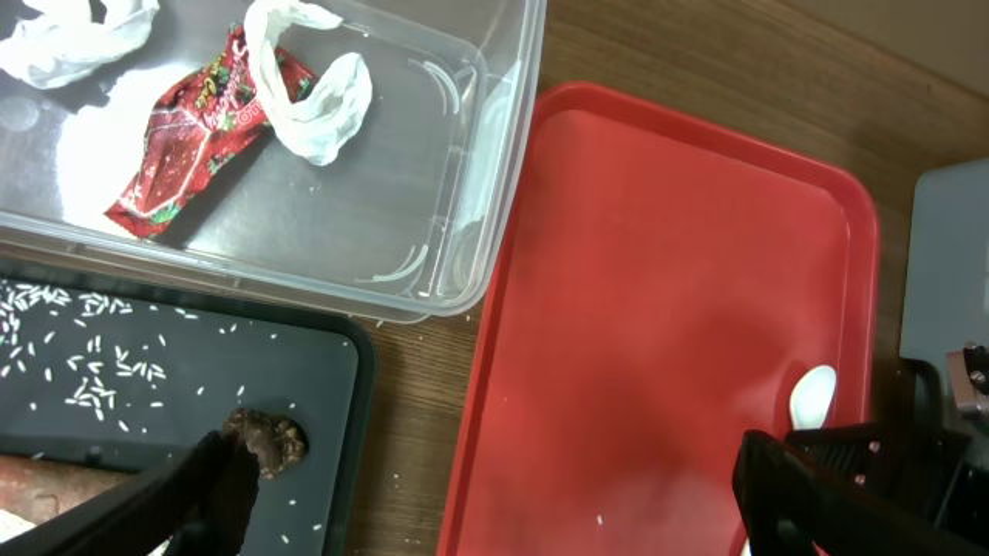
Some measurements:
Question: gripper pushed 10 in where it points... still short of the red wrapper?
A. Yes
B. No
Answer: B.

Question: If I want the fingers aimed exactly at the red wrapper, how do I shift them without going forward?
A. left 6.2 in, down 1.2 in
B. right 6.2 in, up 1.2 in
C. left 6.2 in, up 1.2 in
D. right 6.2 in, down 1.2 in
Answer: C.

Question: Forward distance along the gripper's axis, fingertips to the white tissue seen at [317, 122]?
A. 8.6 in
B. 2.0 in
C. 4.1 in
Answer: A.

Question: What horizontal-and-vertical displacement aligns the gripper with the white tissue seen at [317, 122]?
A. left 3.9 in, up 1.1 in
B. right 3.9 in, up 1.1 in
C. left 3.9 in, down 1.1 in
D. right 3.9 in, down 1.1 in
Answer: A.

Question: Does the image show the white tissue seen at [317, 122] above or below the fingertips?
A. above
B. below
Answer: A.

